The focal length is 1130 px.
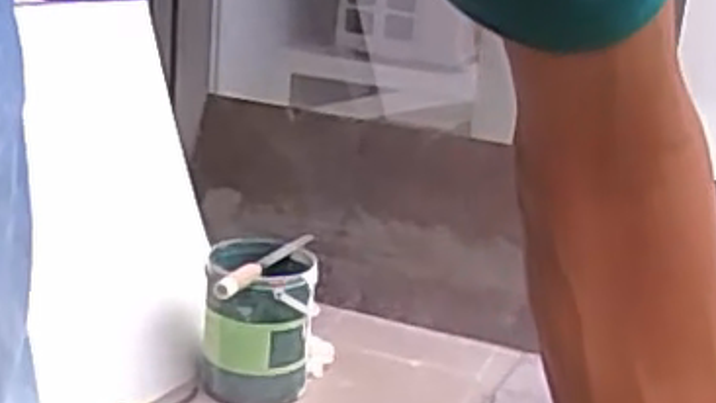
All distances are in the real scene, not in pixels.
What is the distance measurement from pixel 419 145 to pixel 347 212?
0.185 m

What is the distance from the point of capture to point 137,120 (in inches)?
71.36

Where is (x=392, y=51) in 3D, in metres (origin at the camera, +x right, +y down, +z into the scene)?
(0.074, -0.324, 2.486)

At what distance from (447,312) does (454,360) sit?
0.364 ft

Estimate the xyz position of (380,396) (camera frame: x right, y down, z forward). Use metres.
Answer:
(0.035, 0.304, 1.749)

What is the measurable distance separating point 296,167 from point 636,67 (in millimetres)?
1764

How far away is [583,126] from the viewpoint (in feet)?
1.257

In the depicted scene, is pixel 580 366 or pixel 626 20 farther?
pixel 580 366

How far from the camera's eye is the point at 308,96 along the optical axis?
247.3 cm

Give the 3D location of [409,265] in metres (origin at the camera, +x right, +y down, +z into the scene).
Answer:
(0.092, 0.114, 2.013)

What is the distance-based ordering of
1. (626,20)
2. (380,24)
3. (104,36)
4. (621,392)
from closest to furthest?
1. (626,20)
2. (621,392)
3. (104,36)
4. (380,24)

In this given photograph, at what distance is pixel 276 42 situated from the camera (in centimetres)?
243.6

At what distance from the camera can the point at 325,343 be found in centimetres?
183.9

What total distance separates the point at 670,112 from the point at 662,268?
5.5cm

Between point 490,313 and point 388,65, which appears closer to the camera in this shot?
point 490,313

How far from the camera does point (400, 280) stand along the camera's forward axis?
200.7 cm

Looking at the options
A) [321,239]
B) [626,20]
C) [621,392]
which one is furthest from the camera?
[321,239]

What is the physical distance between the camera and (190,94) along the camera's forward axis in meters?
2.174

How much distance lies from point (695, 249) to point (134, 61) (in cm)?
151.5

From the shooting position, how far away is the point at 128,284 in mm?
1715

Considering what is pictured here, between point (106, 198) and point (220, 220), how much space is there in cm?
38.2

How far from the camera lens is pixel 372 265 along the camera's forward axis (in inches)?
79.88

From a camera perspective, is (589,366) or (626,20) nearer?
(626,20)
